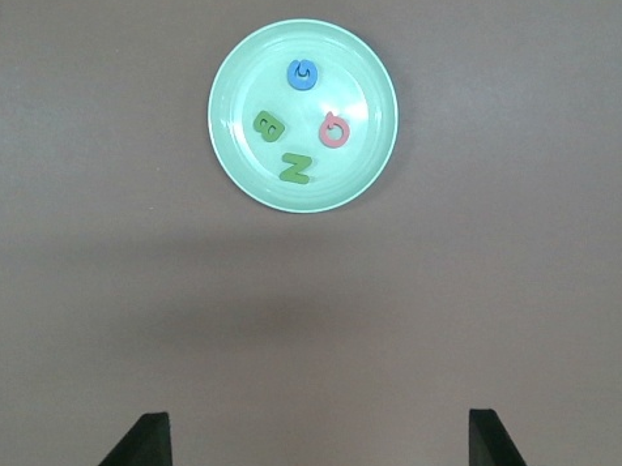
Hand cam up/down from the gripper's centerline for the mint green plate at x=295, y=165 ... up
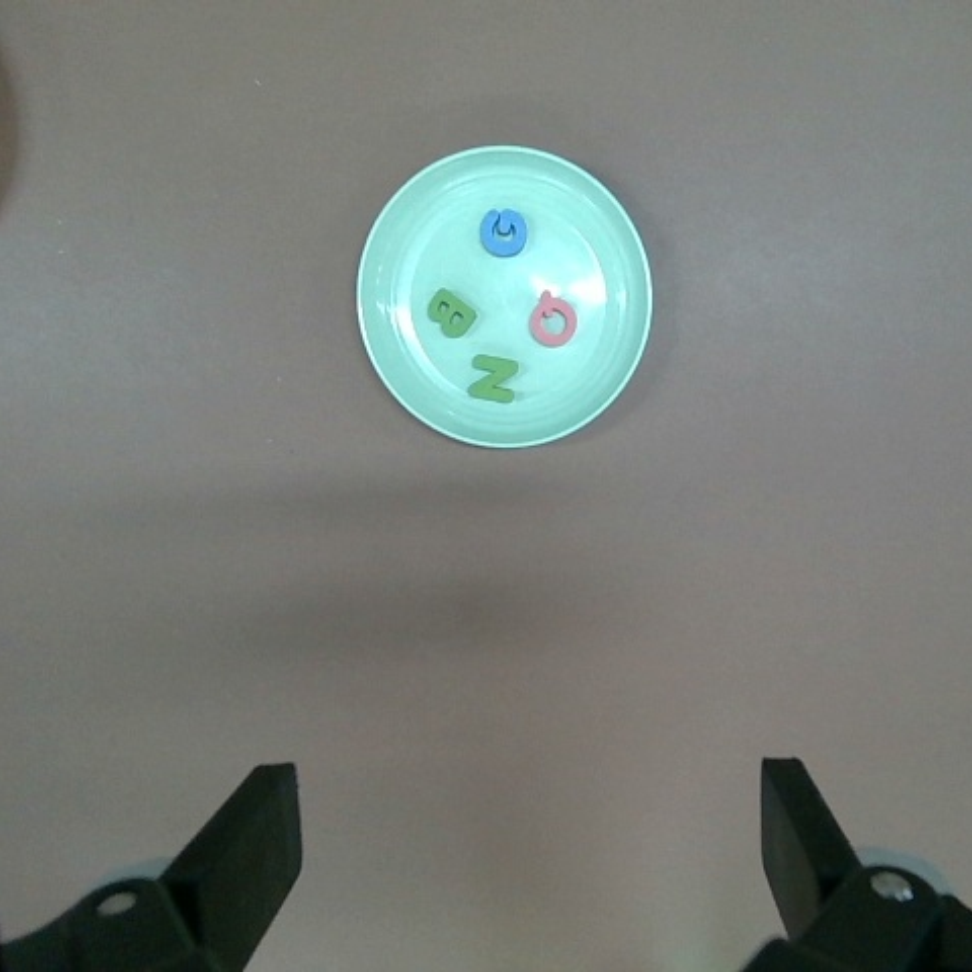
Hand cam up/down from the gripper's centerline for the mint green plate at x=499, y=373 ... up
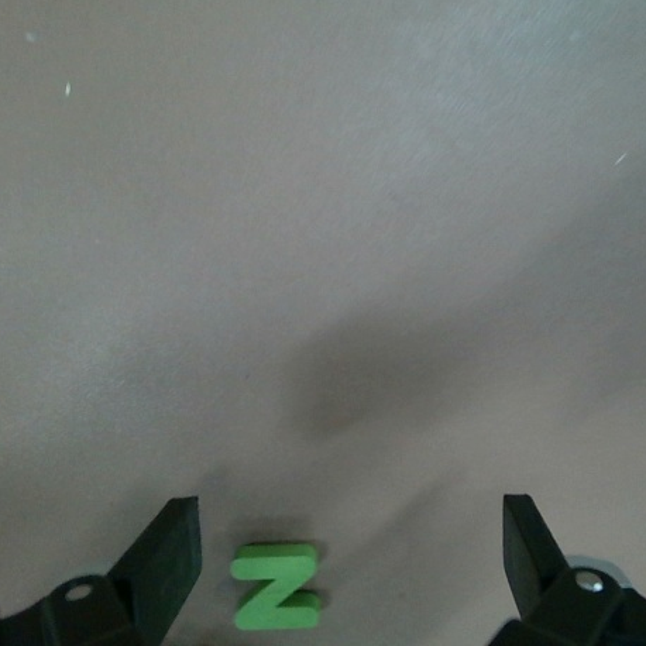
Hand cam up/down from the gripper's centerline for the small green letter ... down
